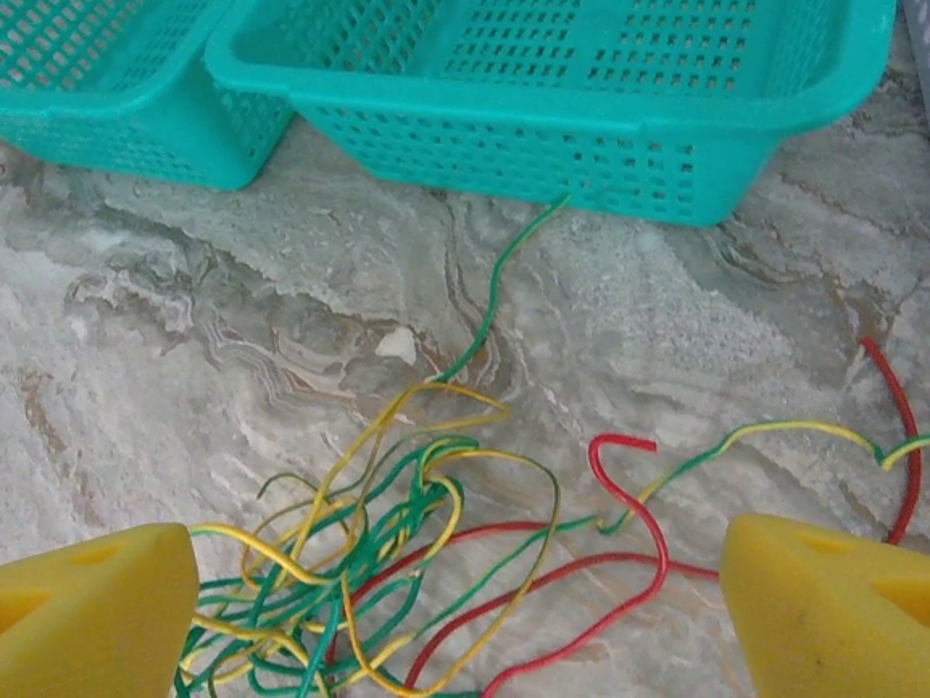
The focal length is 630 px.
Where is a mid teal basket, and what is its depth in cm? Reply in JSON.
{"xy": [469, 57], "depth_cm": 38.4}
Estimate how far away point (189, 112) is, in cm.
30.0
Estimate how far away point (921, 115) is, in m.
0.29
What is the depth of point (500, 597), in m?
0.23
